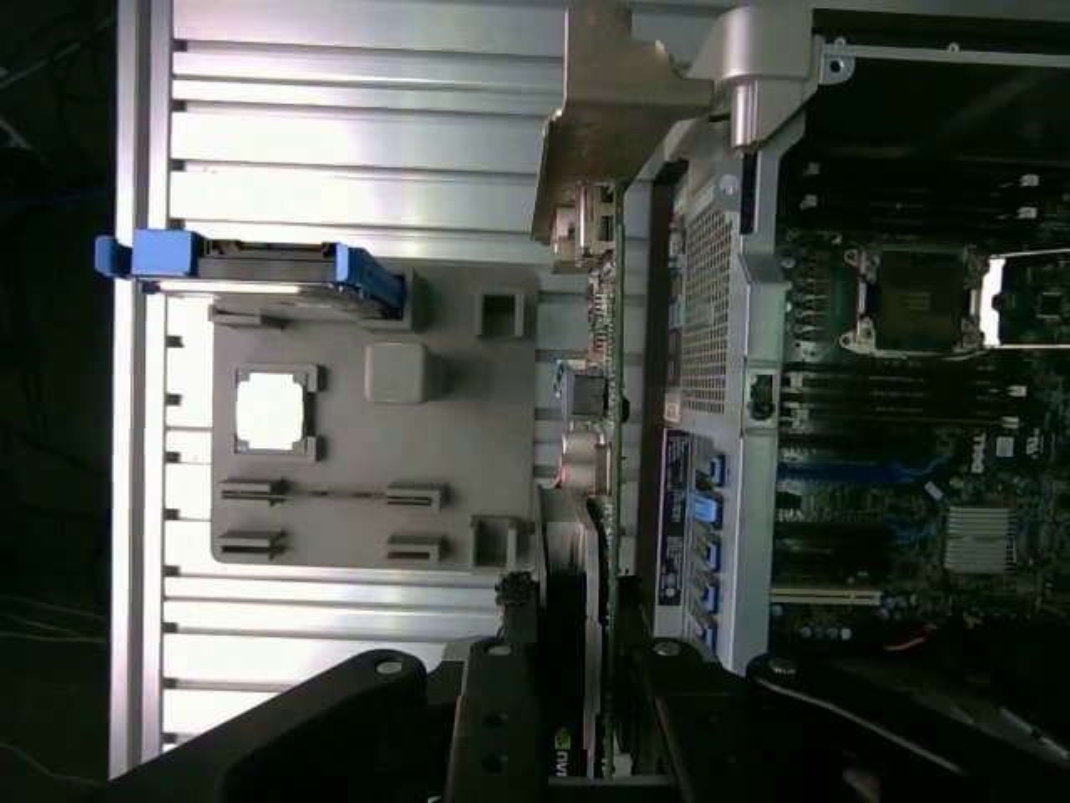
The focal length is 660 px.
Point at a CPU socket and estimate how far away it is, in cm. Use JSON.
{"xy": [920, 291], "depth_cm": 43.2}
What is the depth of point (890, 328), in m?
0.433
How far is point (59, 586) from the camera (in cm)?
132.7
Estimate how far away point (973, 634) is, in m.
0.423
